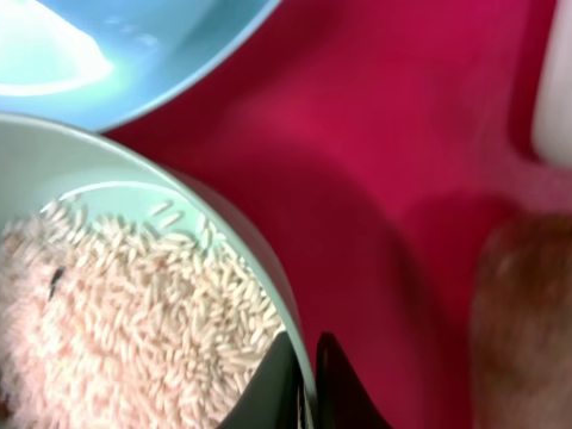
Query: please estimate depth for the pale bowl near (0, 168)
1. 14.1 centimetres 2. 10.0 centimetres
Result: 2
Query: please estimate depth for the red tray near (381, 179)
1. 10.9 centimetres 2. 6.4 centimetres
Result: 1
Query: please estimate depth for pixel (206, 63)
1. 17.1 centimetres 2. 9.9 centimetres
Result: 2
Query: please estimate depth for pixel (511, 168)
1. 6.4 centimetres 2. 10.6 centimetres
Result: 2
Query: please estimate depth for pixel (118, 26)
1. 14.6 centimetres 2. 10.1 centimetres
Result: 2
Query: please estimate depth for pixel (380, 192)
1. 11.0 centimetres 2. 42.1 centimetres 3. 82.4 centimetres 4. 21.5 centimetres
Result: 1
